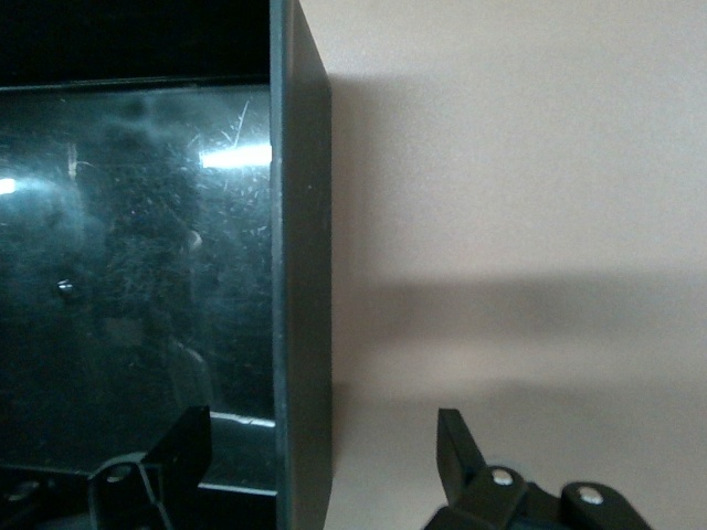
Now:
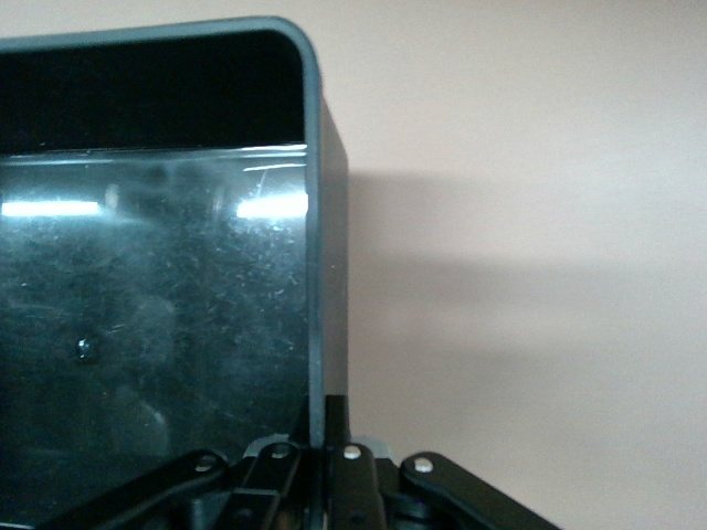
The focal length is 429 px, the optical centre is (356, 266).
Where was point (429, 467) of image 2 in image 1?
on the gripper
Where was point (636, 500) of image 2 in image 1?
out of view
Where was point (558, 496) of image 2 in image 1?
out of view
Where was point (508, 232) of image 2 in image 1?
out of view
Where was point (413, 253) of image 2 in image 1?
out of view
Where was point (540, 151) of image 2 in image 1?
out of view
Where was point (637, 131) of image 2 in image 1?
out of view
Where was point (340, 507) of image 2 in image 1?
on the gripper
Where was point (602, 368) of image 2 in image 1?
out of view
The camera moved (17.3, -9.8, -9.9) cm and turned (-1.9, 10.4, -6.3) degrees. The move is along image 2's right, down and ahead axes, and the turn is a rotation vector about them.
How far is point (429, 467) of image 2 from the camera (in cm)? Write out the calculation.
Same point in image 1: it moves with the camera, so can't triangulate
Estimated depth ≈ 10.9 cm
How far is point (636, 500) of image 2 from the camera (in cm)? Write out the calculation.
Same point in image 1: out of view, so can't triangulate
Estimated depth ≈ 33.2 cm
